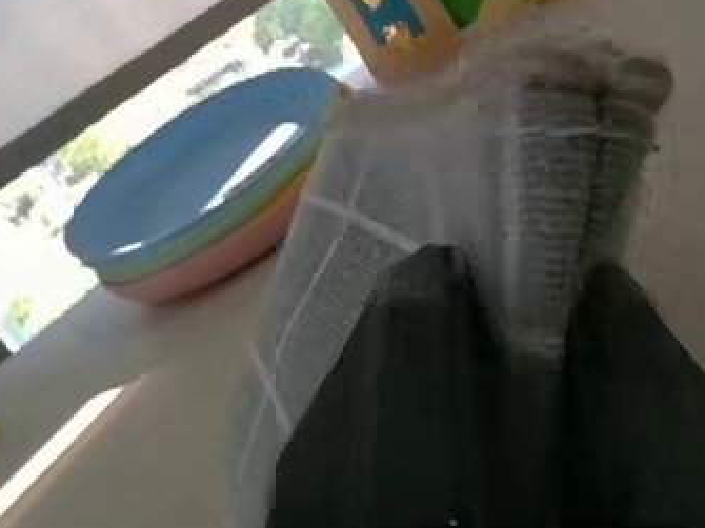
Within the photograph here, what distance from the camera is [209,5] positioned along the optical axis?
90.9 centimetres

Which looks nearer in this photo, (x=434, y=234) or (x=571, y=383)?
(x=571, y=383)

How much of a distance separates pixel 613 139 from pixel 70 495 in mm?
348

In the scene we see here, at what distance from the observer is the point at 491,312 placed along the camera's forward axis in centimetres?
7.5

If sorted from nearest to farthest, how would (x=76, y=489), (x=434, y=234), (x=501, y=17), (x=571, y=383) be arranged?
1. (x=571, y=383)
2. (x=434, y=234)
3. (x=76, y=489)
4. (x=501, y=17)

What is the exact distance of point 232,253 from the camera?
1.532ft

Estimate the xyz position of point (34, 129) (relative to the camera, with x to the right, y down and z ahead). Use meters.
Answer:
(-0.312, -0.134, 0.833)

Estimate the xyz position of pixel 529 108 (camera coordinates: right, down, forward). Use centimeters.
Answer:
(1.6, -1.4, 7.5)

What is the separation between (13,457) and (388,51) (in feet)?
1.31

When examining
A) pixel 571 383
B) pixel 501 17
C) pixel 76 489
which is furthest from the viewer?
pixel 501 17

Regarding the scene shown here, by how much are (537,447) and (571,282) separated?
15mm

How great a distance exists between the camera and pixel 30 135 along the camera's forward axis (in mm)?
829

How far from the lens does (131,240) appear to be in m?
0.50

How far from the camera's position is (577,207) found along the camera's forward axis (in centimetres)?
7.4

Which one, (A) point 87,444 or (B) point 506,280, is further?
(A) point 87,444

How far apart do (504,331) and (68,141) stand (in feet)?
2.75

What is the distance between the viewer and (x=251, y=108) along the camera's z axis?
1.886 ft

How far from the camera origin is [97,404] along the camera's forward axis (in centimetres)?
44.1

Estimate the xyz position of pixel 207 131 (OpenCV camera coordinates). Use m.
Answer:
(-0.100, -0.093, 0.584)

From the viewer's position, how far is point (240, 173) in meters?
0.53
